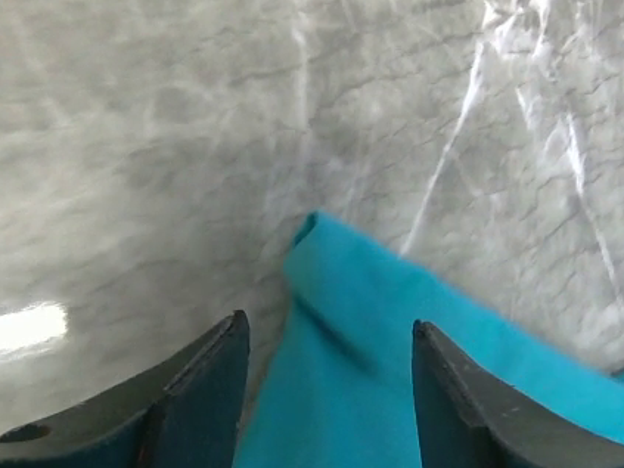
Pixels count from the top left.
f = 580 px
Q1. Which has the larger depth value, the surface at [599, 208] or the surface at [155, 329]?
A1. The surface at [599, 208]

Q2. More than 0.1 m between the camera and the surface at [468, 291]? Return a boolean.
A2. True

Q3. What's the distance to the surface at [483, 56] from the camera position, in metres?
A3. 0.214 m

